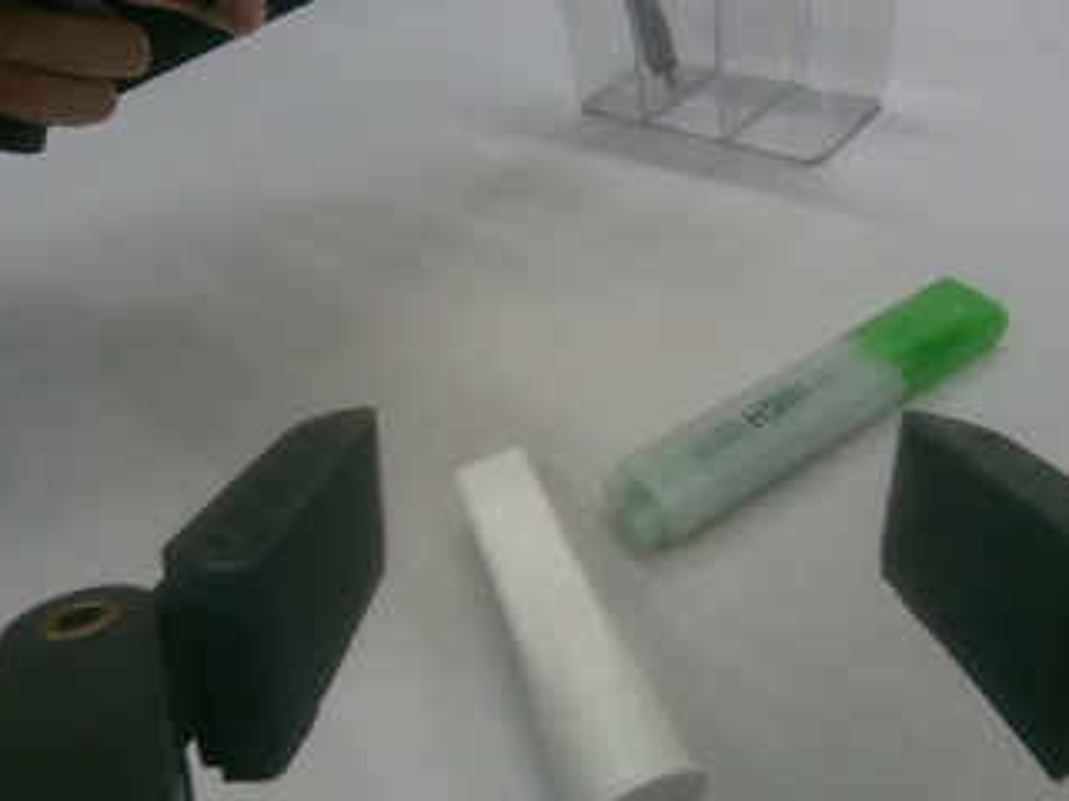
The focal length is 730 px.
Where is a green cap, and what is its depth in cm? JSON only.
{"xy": [933, 332], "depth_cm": 19.6}
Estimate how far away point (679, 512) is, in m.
0.173
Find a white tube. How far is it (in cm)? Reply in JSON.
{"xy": [613, 749], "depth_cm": 12.6}
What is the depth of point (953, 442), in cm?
8.5
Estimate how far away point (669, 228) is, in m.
0.272
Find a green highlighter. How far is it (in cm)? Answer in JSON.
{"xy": [693, 475], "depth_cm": 17.6}
